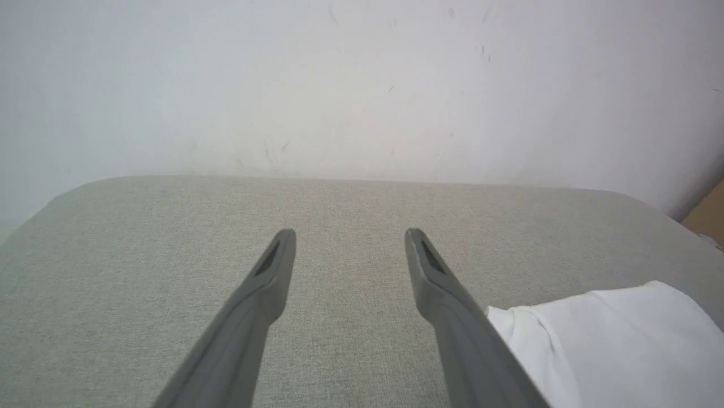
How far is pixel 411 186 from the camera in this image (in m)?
0.471

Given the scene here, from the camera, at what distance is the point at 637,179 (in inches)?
30.59

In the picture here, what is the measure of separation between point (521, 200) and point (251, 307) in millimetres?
506

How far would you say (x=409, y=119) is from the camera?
58.1cm

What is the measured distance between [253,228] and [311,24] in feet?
1.142

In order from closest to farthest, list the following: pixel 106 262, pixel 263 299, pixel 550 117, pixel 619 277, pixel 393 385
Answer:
pixel 263 299 < pixel 393 385 < pixel 106 262 < pixel 619 277 < pixel 550 117

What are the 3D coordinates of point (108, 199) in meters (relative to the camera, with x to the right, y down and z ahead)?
(-0.345, 0.001, 0.372)

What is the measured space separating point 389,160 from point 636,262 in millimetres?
447

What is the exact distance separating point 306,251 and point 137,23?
45.8 cm

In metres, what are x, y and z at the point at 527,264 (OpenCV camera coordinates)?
(0.201, 0.080, 0.330)

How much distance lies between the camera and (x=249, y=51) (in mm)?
467

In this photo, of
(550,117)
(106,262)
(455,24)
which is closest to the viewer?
(106,262)

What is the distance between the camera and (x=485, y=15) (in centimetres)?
47.6

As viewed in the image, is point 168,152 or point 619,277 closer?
point 619,277

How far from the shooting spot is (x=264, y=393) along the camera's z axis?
0.197m

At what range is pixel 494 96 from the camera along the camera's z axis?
570mm

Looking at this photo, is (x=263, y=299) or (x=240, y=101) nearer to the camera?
(x=263, y=299)

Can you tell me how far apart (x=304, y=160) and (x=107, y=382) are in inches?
18.65

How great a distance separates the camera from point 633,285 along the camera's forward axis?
1.072 feet

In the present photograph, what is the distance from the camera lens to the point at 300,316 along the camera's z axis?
0.807ft

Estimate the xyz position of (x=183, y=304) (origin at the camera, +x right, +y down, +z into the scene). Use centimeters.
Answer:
(-15.8, 9.5, 24.6)

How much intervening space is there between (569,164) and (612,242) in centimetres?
38.7

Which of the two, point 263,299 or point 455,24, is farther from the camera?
point 455,24
